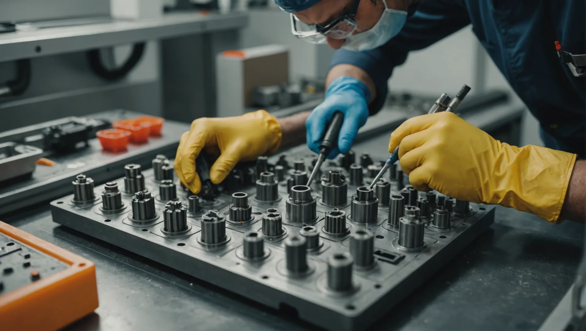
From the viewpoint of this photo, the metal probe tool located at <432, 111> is 1.14 m away.
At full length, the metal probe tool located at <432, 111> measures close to 0.20 m.
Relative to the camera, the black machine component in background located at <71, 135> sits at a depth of 1.28 m.
